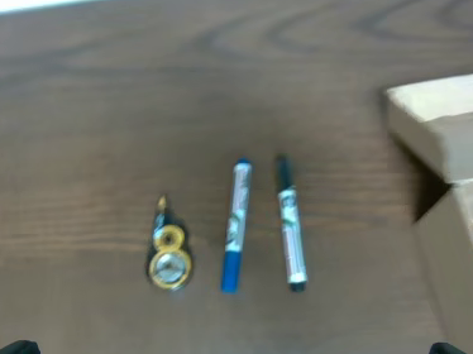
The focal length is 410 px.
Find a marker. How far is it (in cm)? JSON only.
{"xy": [288, 201], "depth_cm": 40.8}
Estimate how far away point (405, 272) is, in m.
0.391
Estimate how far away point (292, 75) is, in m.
0.472
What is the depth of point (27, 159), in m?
0.472
